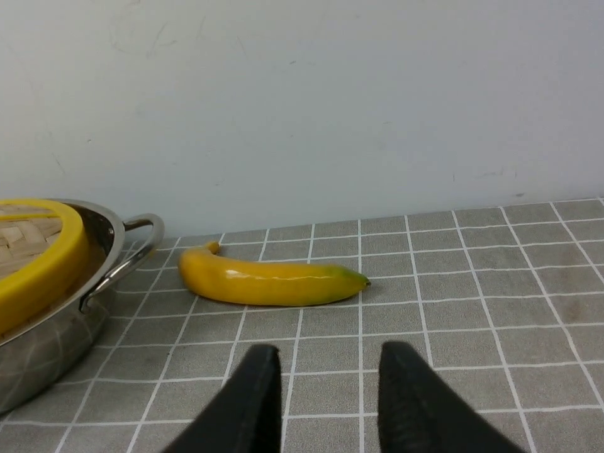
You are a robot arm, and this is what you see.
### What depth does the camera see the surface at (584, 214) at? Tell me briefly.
Seen from the camera, the surface at (584, 214) lies at a depth of 19.5in.

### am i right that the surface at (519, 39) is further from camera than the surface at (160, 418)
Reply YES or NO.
YES.

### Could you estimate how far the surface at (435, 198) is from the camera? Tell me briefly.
Looking through the camera, the surface at (435, 198) is about 23.5in away.

